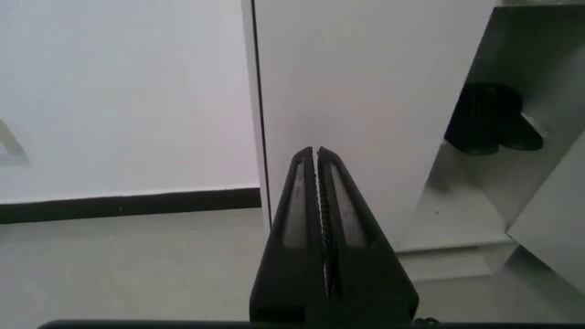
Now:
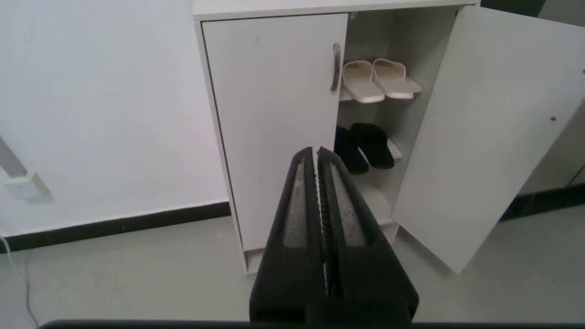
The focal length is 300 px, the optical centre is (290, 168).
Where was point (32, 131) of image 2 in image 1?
out of view
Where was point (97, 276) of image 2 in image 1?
[75, 271]
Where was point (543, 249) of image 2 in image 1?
out of view
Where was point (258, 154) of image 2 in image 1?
[322, 85]
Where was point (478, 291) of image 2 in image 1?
out of view
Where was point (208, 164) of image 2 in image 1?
[236, 129]
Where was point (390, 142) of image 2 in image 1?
[527, 111]
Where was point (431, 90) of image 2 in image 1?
out of view
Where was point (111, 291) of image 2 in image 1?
[89, 295]
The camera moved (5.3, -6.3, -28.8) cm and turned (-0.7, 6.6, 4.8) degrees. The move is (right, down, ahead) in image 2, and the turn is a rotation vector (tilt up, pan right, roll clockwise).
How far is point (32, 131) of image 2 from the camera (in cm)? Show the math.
Match in image 1: out of view, so can't triangulate
Estimated depth ~ 72.2 cm
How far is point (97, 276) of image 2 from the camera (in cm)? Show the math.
Match in image 1: (75, 271)
Lens distortion: small
Corrected for the turn = (75, 271) rotated by (0.7, -6.6, -4.8) degrees = (30, 297)
Shift in x = 30 - 97 = -67 px
Pixels from centre = 30 - 290 = -260 px
Depth = (focal length * move right - pixels from centre * move ahead) / shift = (300 * 5.3 - (-260) * (-28.8)) / (-67) = (1590 - 7488) / (-67) = -5898 / (-67) = 88.0 cm
